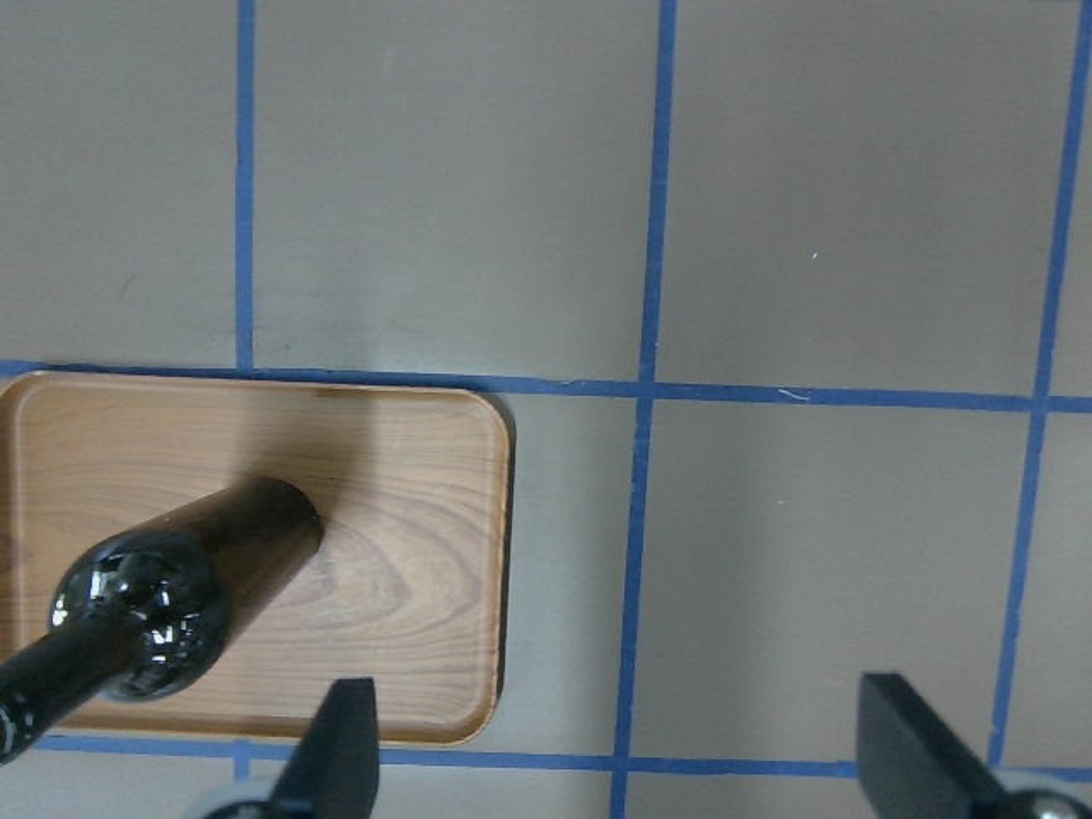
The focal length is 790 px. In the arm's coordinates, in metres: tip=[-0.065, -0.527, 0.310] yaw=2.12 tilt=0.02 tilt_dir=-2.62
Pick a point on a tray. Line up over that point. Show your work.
Tray: pixel (396, 604)
Going straight down, the gripper lands at: (574, 457)
Gap right in the picture ≈ -0.114 m
Gap up in the picture ≈ -0.090 m
Picture right, in the arm's axes = (cos(yaw), sin(yaw)) = (cos(2.12), sin(2.12)) = (-0.522, 0.853)
Picture up, in the arm's axes = (-sin(yaw), cos(yaw)) = (-0.853, -0.522)
Move = gap right * picture right + gap up * picture up = -0.114 * (-0.522, 0.853) + (-0.090) * (-0.853, -0.522) = (0.136, -0.050) m
Target = tip + move = (-0.065, -0.527) + (0.136, -0.050) = (0.071, -0.577) m
Length of the move = sqrt(0.136^2 + (-0.050)^2) = 0.145 m
Already lined up (within 0.02 m)? 0.145 >= 0.02, so no
